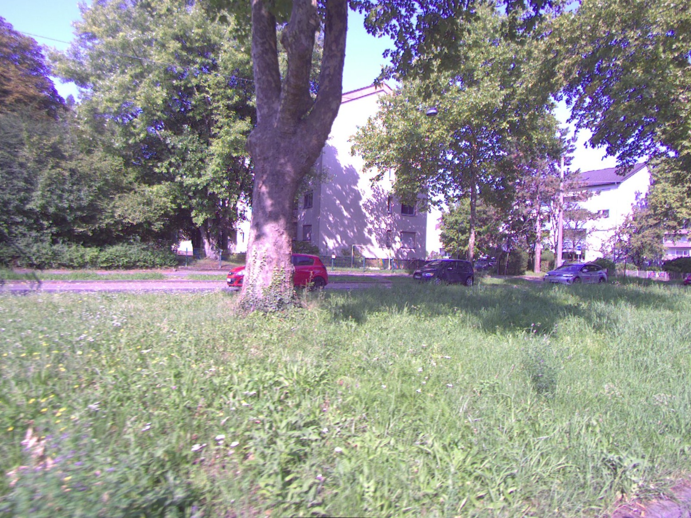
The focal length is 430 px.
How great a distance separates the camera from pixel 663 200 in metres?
50.6

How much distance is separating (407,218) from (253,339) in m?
33.6

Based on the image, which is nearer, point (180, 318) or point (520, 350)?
point (520, 350)

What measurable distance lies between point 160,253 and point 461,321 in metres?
20.6

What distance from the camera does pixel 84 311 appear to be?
603 cm

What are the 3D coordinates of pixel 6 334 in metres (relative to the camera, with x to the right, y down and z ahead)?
(-4.01, 0.86, 4.92)

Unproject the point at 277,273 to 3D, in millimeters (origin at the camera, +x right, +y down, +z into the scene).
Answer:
(-1034, 203, 6406)

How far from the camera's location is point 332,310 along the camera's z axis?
7.13m

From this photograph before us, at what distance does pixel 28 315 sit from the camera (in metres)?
6.39

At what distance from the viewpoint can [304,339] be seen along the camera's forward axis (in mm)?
5133

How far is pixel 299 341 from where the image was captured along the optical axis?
516 centimetres

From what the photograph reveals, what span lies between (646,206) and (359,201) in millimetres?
39034

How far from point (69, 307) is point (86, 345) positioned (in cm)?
294

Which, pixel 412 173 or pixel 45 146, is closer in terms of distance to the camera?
pixel 45 146

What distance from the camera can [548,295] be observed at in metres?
10.9

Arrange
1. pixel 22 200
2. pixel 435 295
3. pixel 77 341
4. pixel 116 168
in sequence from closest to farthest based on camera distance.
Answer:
pixel 77 341, pixel 435 295, pixel 22 200, pixel 116 168

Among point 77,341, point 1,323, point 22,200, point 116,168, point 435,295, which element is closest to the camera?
point 77,341

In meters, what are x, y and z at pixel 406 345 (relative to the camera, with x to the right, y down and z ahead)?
(0.76, 1.03, 5.29)

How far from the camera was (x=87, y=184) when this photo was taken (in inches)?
882

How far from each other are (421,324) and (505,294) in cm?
458

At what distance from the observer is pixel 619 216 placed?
54.0m

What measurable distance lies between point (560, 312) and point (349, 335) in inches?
169

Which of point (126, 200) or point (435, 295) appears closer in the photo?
point (435, 295)
